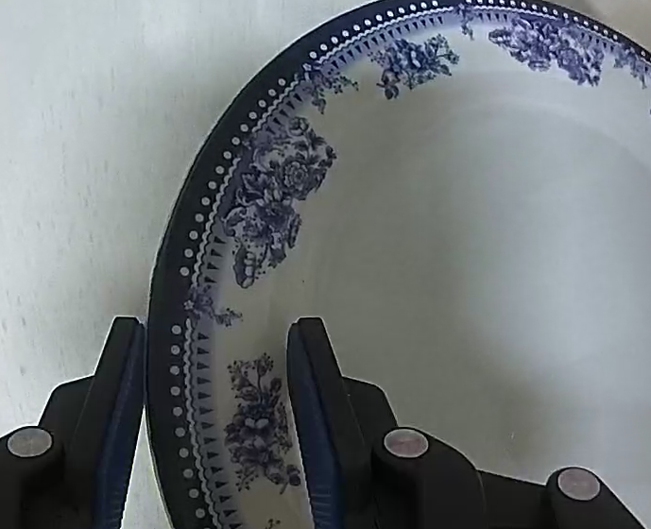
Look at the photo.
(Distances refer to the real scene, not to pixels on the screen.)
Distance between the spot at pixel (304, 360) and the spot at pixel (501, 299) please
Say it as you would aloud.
seven centimetres

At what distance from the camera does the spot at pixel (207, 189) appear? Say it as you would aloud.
eleven centimetres

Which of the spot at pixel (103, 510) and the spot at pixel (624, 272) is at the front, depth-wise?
the spot at pixel (103, 510)

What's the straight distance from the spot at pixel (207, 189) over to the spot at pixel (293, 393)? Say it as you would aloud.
four centimetres

